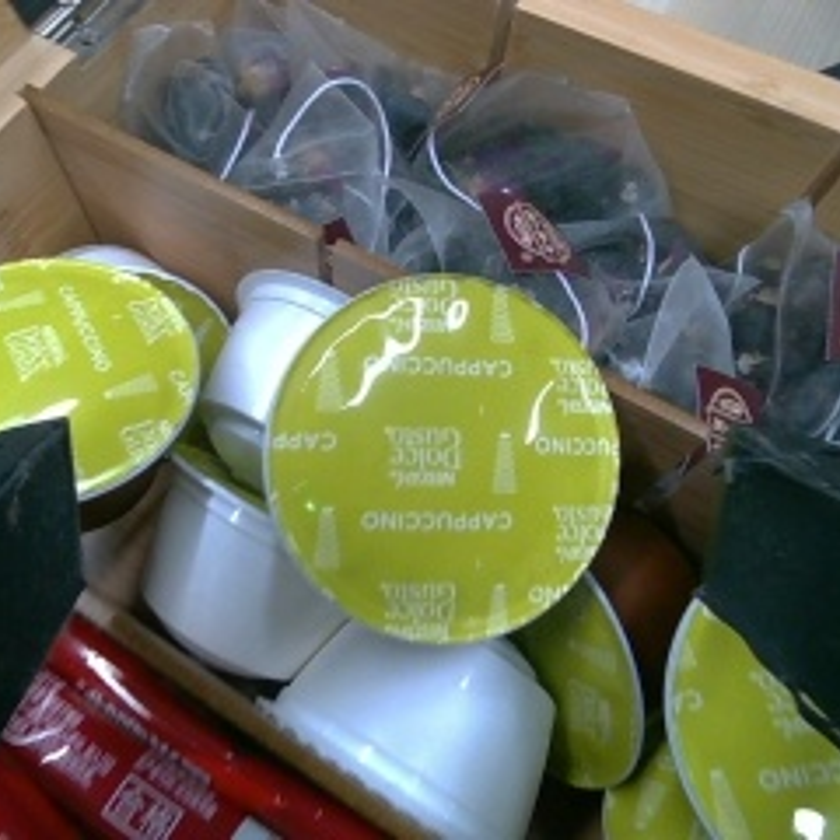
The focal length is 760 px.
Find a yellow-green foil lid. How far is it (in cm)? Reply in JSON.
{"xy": [442, 460], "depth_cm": 10.9}
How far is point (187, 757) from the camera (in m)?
0.106
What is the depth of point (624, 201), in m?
0.157
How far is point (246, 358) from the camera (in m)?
0.144
